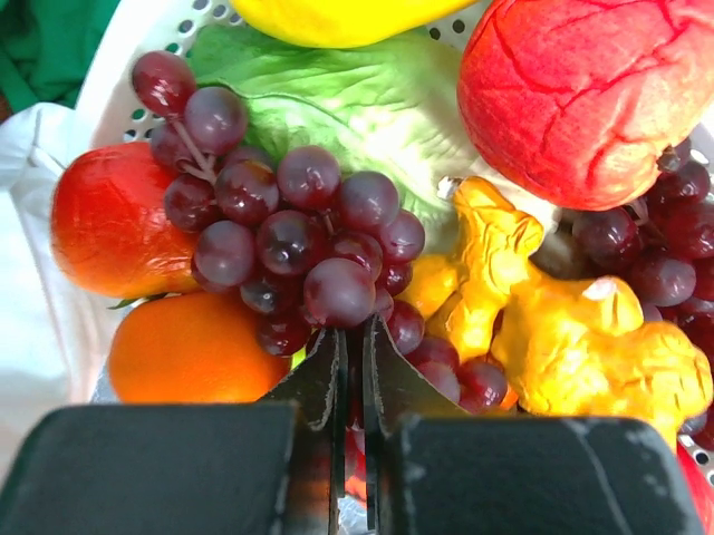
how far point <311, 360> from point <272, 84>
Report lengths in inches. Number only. 4.2
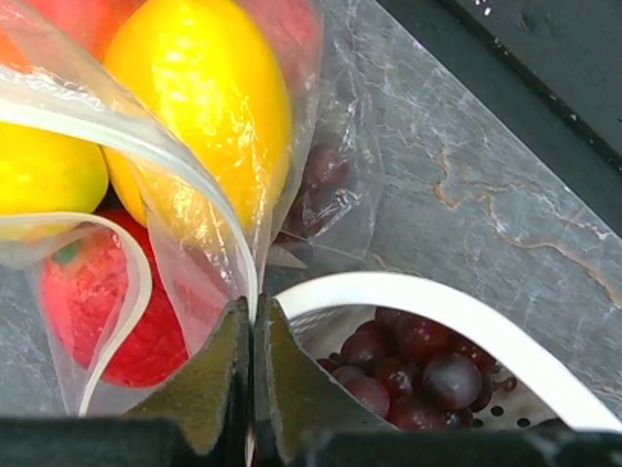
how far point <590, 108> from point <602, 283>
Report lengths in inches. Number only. 2.9
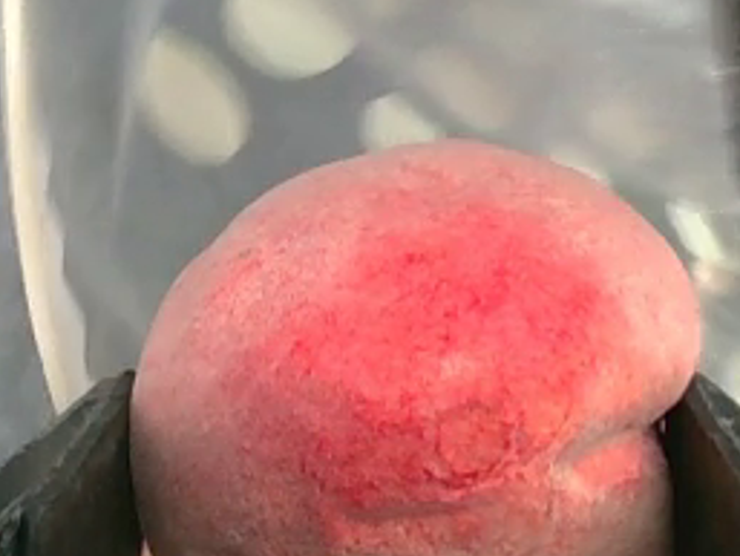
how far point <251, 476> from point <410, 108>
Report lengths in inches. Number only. 10.5
